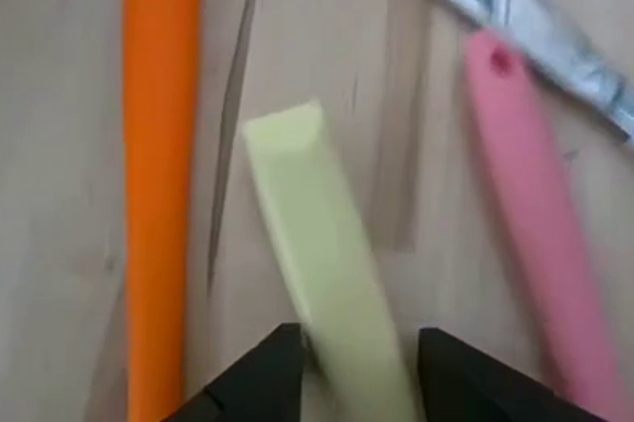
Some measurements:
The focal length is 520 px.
<question>Along the gripper's forward direction, how far do the fingertips have left to the metal blade at (x=551, y=52)? Report lengths in cm. Return JSON.</question>
<answer>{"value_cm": 3.0}</answer>
<question>To line the hand up with the pale yellow handle at (x=334, y=299), how far left or right, and how far up or down? Report lengths in cm. Return JSON. Positive means right and down.</question>
<answer>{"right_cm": -0.6, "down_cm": -1.0}</answer>
<question>With a tolerance of 3 cm, is the gripper pointed at the orange handle at (x=162, y=172)? Return JSON.</question>
<answer>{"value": false}</answer>
<question>In gripper-forward terms, how far away is the pink handle at (x=536, y=204) from the tips? Report lengths in cm. Return JSON.</question>
<answer>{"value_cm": 0.9}</answer>
<question>Ignoring left-right and up-down, how far ahead of the fingers along the gripper's axis is the orange handle at (x=162, y=172)? Report lengths in cm. Return JSON.</question>
<answer>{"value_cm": 1.3}</answer>
<question>Should the jaws be shifted right to match up with the metal blade at (x=551, y=52)? Return JSON.</question>
<answer>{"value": true}</answer>
